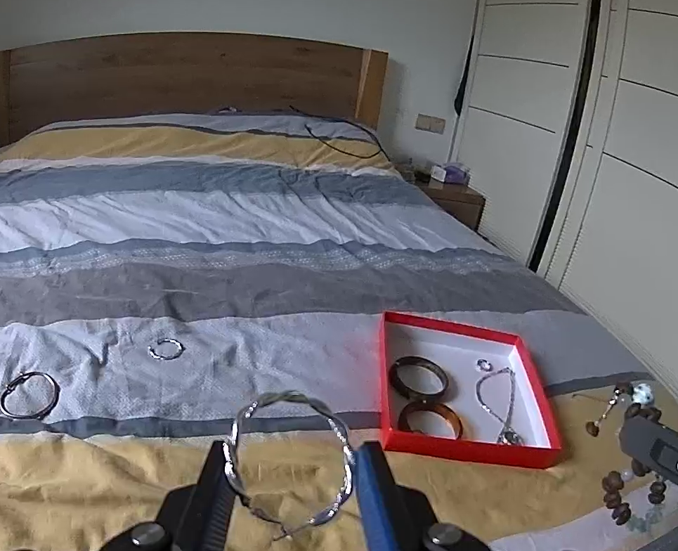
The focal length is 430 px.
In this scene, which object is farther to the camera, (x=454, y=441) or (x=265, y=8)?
(x=265, y=8)

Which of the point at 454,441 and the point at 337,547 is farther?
the point at 454,441

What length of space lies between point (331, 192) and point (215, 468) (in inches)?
46.49

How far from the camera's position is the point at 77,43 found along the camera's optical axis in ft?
4.754

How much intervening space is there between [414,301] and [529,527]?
1.313 ft

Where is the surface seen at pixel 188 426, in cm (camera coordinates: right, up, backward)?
(-14.7, -14.5, -38.5)

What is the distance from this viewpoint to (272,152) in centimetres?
152.8

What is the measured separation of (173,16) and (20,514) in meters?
1.971

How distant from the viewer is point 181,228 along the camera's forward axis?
0.812 metres

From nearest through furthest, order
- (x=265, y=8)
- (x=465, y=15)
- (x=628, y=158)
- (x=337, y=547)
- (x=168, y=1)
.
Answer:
(x=337, y=547) < (x=628, y=158) < (x=168, y=1) < (x=265, y=8) < (x=465, y=15)

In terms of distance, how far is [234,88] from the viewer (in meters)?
1.774

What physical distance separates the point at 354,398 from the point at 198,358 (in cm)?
18.9

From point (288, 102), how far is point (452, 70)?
91.9 cm

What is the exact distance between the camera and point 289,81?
1837 millimetres

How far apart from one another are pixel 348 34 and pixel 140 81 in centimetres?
98.0

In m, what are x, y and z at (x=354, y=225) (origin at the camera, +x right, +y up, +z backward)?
(0.036, 0.114, -0.976)

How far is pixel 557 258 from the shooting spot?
161.7 centimetres

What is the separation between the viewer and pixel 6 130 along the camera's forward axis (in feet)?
4.839

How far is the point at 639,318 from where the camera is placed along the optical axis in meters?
1.204

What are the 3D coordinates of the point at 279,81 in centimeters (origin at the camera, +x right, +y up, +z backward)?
(-25.1, 89.4, -182.6)

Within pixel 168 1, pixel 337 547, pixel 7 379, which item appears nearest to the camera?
pixel 337 547

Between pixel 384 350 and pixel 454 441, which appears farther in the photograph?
pixel 384 350

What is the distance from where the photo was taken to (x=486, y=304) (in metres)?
0.727
